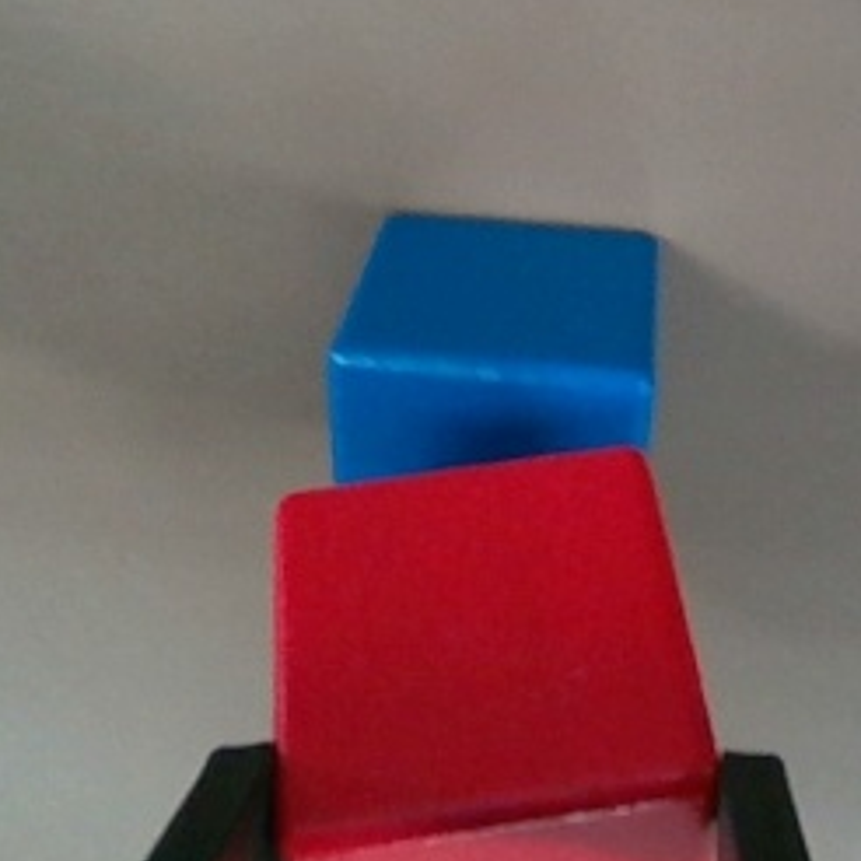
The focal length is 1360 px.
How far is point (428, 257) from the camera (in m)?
0.229
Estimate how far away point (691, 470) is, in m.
0.267
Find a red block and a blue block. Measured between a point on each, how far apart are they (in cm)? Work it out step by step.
Red block: at (491, 694), depth ≈ 15.7 cm
Blue block: at (498, 337), depth ≈ 21.1 cm
Gap across the image ≈ 4.1 cm
Depth gap = 21.1 - 15.7 = 5.4 cm
Distance = √(gap across the image² + depth gap²) = √(4.1² + 5.4²) = 6.8 cm
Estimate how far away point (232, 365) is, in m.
0.259
